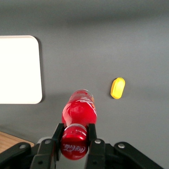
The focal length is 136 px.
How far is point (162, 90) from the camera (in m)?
0.542
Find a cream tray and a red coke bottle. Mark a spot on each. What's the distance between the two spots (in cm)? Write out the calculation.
Cream tray: at (2, 68), depth ≈ 53.1 cm
Red coke bottle: at (78, 110), depth ≈ 17.4 cm
Gap in the image plane ≈ 32.7 cm
Depth gap = 53.1 − 17.4 = 35.7 cm
Total distance = √(gap in the image plane² + depth gap²) = √(32.7² + 35.7²) = 48.4 cm
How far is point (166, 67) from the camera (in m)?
0.524
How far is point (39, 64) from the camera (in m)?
0.525
